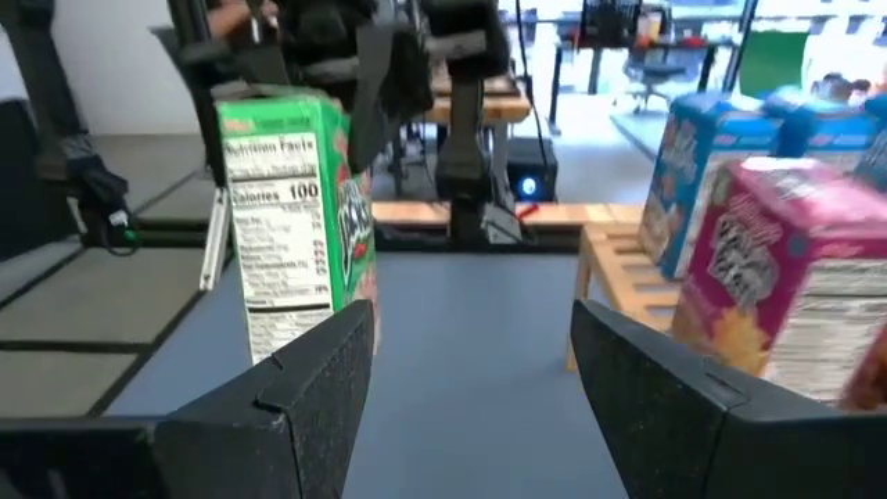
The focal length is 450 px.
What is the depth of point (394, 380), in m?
0.486
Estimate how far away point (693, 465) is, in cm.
6.6
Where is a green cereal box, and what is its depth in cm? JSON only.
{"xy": [300, 200], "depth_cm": 17.2}
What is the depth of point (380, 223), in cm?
75.4
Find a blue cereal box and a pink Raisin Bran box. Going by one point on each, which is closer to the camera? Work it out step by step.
Blue cereal box: pixel (718, 129), depth ~ 27.7 cm
Pink Raisin Bran box: pixel (780, 311), depth ~ 17.1 cm
Comparison: 17.1 < 27.7
Closer: pink Raisin Bran box
